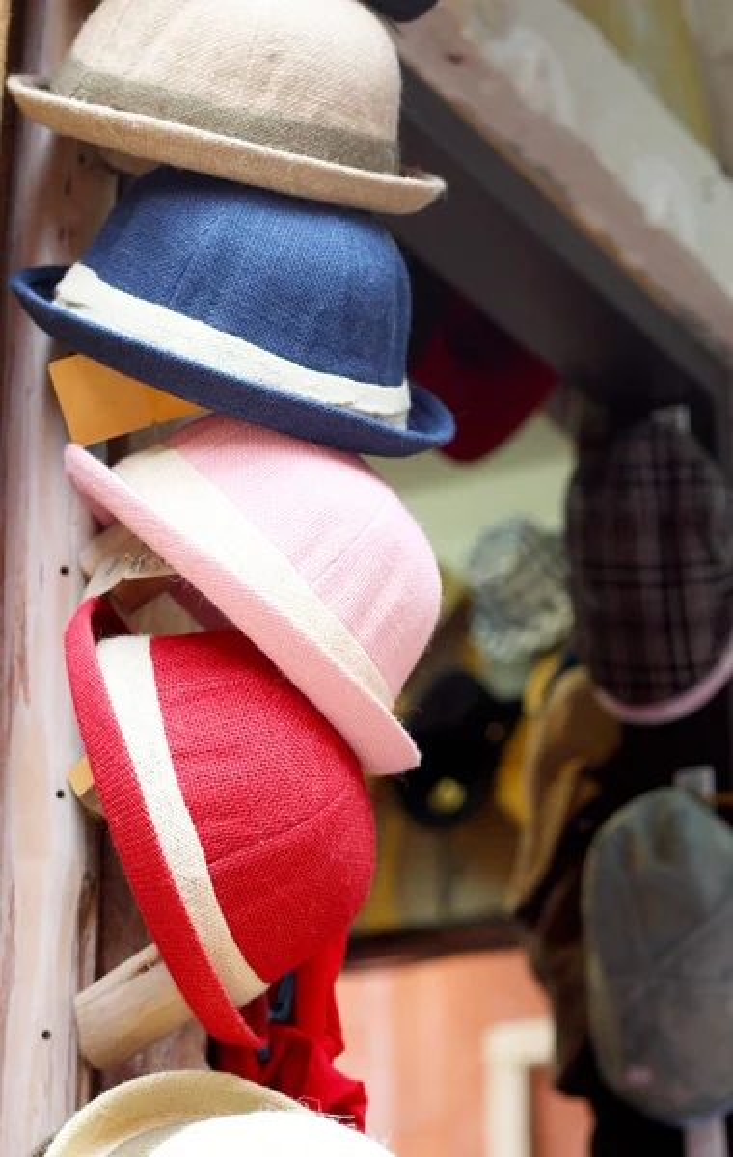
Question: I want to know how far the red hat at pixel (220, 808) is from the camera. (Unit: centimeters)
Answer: 125.0 cm

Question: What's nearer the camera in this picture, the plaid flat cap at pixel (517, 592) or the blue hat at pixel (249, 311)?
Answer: the blue hat

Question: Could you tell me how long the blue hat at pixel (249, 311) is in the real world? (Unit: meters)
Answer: 0.262 m

